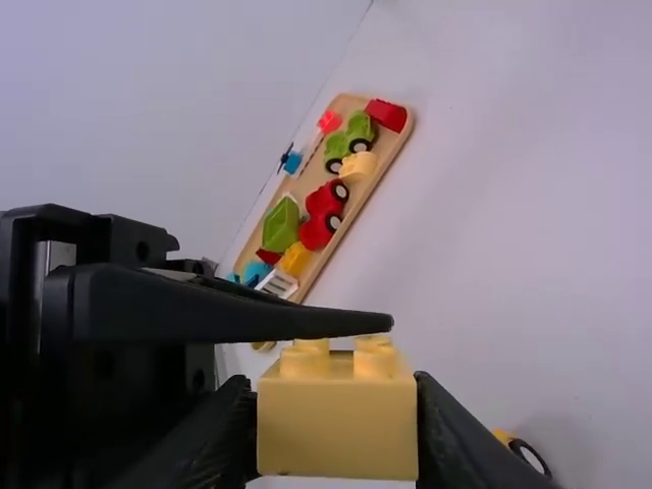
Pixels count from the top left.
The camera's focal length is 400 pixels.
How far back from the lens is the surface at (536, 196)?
11.9 inches

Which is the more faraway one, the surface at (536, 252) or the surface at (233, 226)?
the surface at (233, 226)

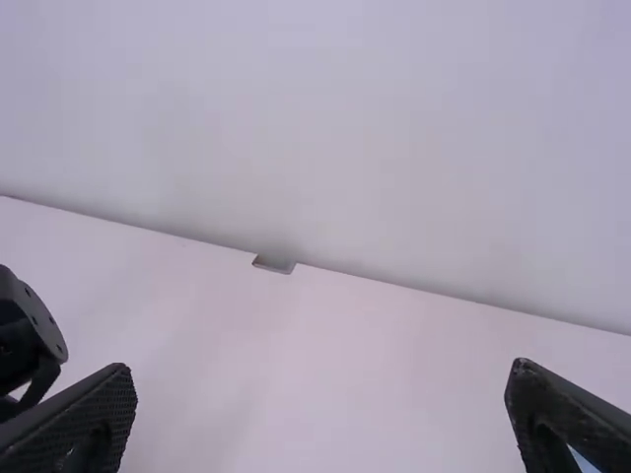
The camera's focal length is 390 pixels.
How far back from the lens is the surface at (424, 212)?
20.9 inches

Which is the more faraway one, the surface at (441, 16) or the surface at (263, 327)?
the surface at (263, 327)

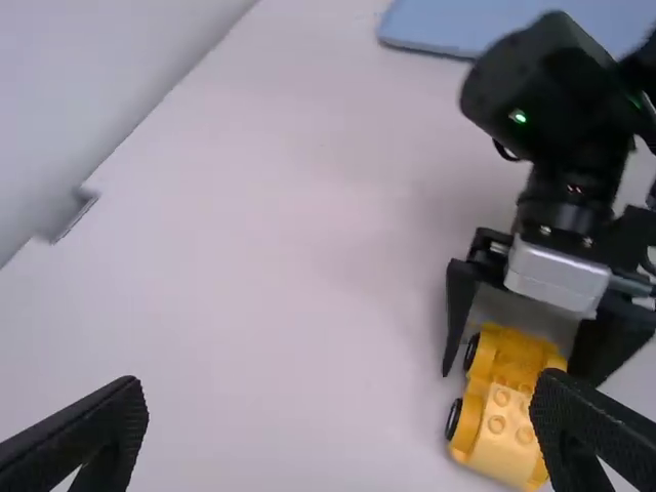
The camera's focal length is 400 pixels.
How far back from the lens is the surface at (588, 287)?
7.4 inches

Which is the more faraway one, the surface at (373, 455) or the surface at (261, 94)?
the surface at (261, 94)

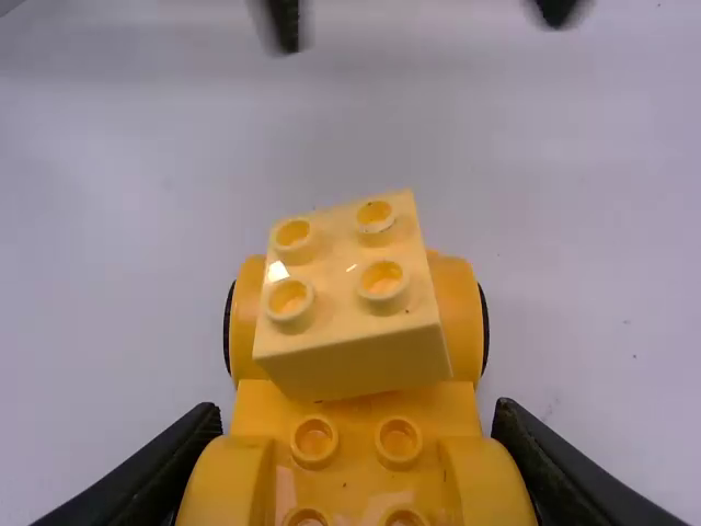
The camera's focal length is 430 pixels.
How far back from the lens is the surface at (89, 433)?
4.2 inches

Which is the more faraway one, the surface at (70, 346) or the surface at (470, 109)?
the surface at (470, 109)

